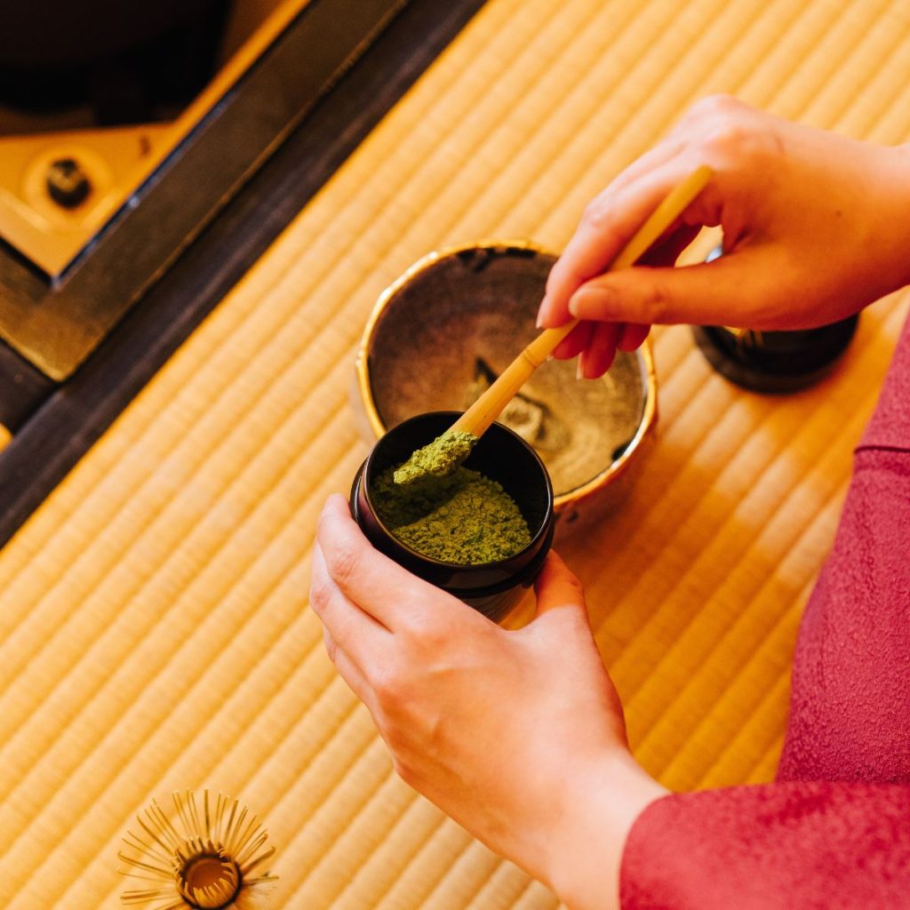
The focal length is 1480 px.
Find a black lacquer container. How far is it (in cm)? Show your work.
Position in the image: (490, 464)
Endpoints: (381, 439), (538, 571)
Size in pixels = √((538 - 381)² + (571 - 439)²) = 205 px
Physical size ≈ 7.1 cm
Distance from the camera = focal length × physical size / size in pixels = 1480 × 7.1 / 205 = 51.3 cm
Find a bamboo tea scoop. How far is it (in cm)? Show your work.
Position in the image: (537, 350)
Endpoints: (411, 482), (709, 167)
Size in pixels = √((709 - 411)² + (482 - 167)²) = 434 px
Physical size ≈ 14.8 cm
Distance from the camera = focal length × physical size / size in pixels = 1480 × 14.8 / 434 = 50.5 cm
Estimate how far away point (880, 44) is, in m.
0.680
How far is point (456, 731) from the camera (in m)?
0.483
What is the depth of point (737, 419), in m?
0.638
